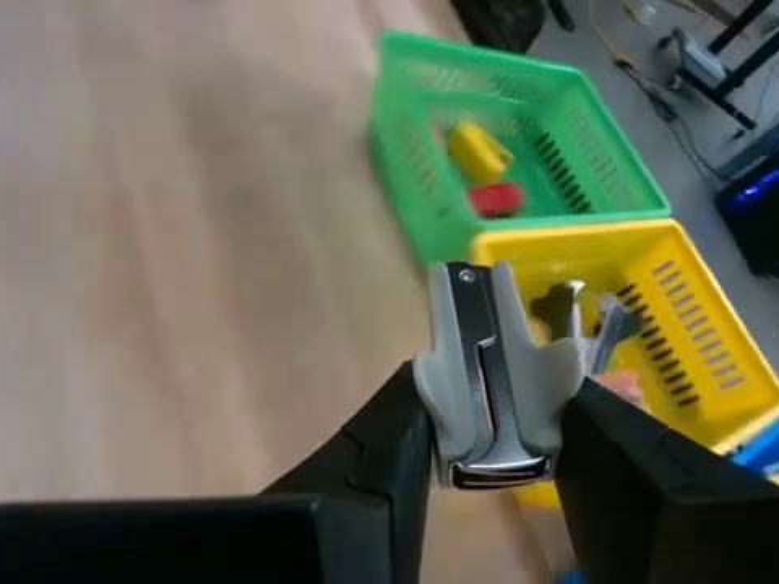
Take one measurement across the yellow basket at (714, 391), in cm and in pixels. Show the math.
Physical size ≈ 13.7 cm
Opposite edges: (557, 228), (778, 414)
Size in pixels = √((778 - 557)² + (414 - 228)²) = 289 px
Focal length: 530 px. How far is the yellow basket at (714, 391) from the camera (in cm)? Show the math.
Distance = focal length × physical size / size in pixels = 530 × 13.7 / 289 = 25.1 cm
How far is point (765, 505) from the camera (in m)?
0.042
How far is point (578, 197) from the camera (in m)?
0.331
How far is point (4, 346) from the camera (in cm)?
15.9
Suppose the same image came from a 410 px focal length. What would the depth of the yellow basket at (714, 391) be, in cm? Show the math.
Distance = focal length × physical size / size in pixels = 410 × 13.7 / 289 = 19.4 cm
